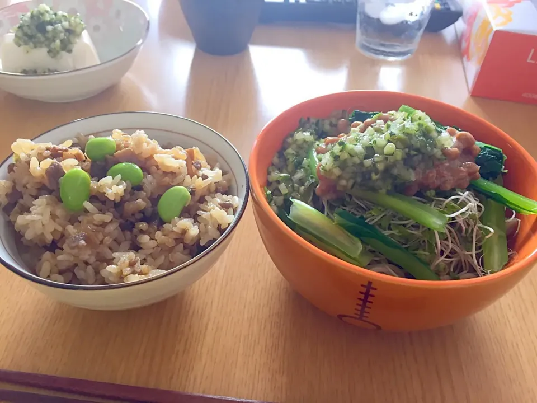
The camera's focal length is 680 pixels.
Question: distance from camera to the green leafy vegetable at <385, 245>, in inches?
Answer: 11.6 inches

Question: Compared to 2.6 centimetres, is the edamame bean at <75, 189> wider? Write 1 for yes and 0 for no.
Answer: 0

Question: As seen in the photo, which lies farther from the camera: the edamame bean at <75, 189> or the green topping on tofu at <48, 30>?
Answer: the green topping on tofu

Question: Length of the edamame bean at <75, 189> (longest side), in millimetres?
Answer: 20 millimetres

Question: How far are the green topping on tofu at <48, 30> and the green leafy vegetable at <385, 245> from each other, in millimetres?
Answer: 273 millimetres

